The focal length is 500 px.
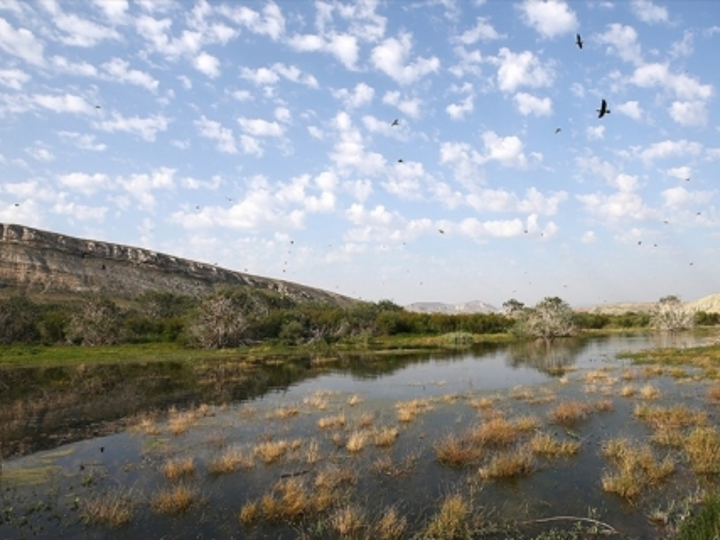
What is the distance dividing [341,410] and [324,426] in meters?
3.31

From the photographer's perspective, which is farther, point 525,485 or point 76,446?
point 76,446

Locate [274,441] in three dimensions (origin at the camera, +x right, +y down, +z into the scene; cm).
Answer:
(-323, 655, 1950)

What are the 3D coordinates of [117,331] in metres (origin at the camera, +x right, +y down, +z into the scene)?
(-32.88, 8.42, 71.27)

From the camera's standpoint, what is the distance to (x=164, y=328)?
79354 mm

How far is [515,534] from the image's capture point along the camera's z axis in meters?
10.6

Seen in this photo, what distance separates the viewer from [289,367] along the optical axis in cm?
4774

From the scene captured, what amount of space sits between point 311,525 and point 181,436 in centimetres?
1172

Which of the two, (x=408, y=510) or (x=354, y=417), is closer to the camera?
(x=408, y=510)

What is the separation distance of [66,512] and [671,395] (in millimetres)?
25940

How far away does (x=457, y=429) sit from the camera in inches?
792

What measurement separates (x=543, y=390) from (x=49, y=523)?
23714 mm

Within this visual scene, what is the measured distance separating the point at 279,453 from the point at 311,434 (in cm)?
343

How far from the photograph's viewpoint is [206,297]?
239ft

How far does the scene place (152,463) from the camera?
1759 centimetres

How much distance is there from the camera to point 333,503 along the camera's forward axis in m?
12.7

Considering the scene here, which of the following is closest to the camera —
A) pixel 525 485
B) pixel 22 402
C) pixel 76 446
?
pixel 525 485

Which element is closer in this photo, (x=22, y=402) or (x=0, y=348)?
(x=22, y=402)

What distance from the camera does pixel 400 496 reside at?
1314 cm

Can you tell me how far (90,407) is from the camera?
2897 cm

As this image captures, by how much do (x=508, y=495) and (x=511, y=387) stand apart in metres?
18.9

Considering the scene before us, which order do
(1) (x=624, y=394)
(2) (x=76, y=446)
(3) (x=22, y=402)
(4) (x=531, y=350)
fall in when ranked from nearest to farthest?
(2) (x=76, y=446) → (1) (x=624, y=394) → (3) (x=22, y=402) → (4) (x=531, y=350)

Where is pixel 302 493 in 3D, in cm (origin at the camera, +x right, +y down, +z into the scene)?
(-141, 562, 1276)
